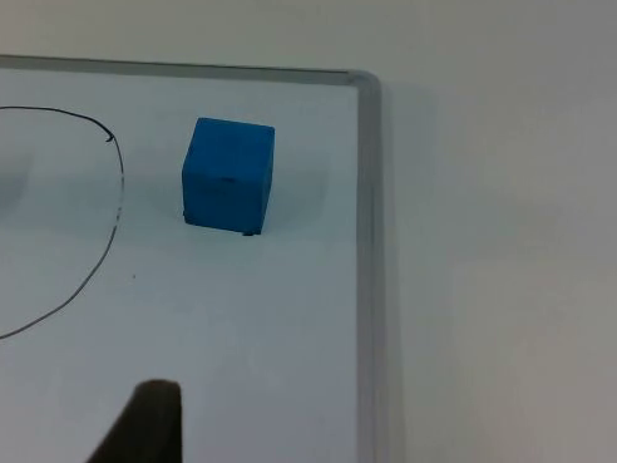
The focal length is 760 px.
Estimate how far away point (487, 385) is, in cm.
41.0
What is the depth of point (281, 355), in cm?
42.2
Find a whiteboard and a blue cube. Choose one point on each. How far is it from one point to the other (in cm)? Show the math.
Whiteboard: pixel (247, 319), depth ≈ 43.9 cm
Blue cube: pixel (228, 164), depth ≈ 45.1 cm
Offset in the image plane ≈ 9.1 cm
Depth offset = 45.1 - 43.9 = 1.2 cm
Total distance = √(offset in the image plane² + depth offset²) = √(9.1² + 1.2²) = 9.2 cm
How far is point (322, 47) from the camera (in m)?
0.617
